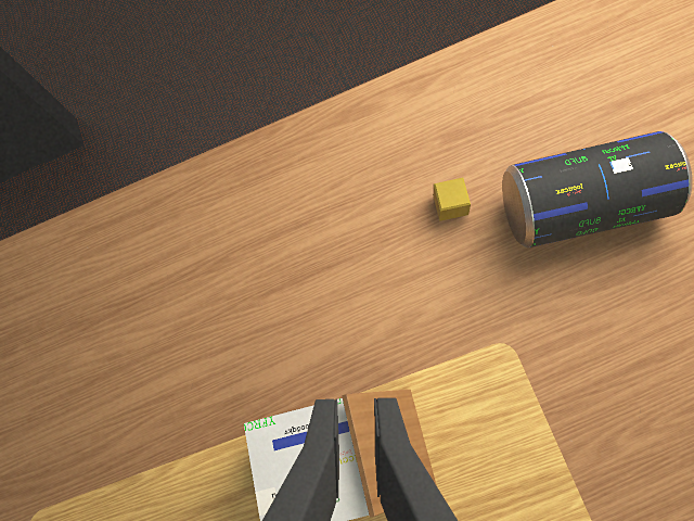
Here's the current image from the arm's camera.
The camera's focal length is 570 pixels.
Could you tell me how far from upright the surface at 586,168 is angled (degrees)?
about 81 deg

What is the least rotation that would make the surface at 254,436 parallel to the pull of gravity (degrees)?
about 90 deg

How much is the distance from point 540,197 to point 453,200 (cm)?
about 7.3 centimeters

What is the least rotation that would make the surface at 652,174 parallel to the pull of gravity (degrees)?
about 72 deg

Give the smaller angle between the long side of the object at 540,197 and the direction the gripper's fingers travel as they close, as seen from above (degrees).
about 10 deg

